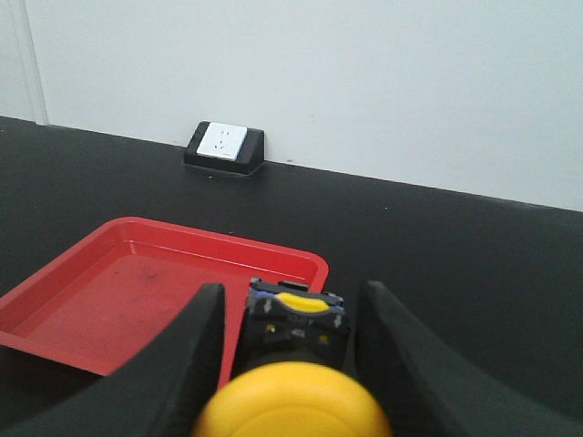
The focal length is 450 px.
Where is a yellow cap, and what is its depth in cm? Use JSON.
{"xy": [290, 398], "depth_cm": 8.3}
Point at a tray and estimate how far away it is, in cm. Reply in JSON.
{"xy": [104, 298], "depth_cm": 55.3}
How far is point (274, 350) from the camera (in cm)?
10.3
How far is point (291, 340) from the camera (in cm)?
10.4
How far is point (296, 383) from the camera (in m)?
0.084
